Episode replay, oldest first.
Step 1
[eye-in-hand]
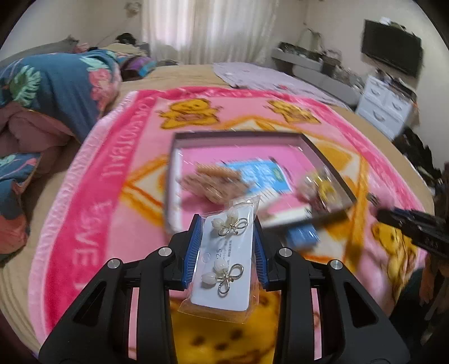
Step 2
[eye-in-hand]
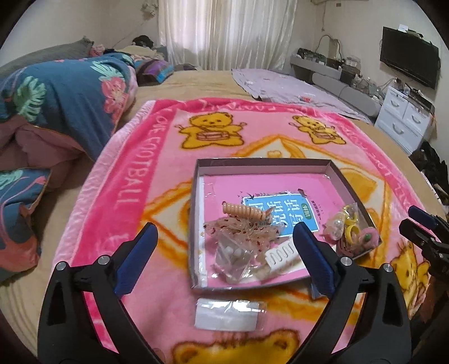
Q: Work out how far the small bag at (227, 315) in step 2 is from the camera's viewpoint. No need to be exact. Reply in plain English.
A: 15 cm, roughly.
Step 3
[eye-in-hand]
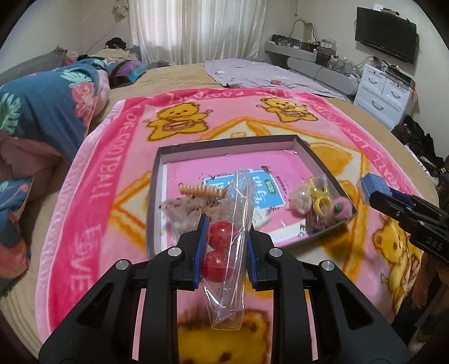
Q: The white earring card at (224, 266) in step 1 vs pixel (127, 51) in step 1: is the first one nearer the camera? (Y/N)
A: Y
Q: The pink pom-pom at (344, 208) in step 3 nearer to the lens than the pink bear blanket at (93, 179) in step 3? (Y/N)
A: Y
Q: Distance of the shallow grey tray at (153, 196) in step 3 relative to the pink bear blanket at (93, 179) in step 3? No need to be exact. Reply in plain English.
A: About 19 cm.
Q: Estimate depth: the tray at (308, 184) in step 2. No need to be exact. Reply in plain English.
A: About 33 cm from the camera.
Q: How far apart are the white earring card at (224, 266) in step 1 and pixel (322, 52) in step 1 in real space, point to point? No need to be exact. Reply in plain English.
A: approx 282 cm
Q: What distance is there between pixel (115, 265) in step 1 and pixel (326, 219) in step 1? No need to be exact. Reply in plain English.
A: About 27 cm.
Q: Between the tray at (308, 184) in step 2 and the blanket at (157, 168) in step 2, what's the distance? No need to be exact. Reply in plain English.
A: I get 32 cm.
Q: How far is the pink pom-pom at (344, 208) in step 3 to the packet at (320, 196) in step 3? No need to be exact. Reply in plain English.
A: That's roughly 5 cm.
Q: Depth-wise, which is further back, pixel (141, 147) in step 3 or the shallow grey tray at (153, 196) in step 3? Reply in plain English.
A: Pixel (141, 147) in step 3, it's more distant.
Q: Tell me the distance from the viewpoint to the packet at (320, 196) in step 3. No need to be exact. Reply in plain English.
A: Roughly 24 cm.
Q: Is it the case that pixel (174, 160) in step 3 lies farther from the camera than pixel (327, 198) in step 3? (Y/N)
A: Y
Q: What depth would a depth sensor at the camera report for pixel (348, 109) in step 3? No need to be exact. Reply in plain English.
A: I'd estimate 67 cm.
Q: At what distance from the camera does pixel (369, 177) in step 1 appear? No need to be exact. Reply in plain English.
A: It's roughly 35 cm from the lens.
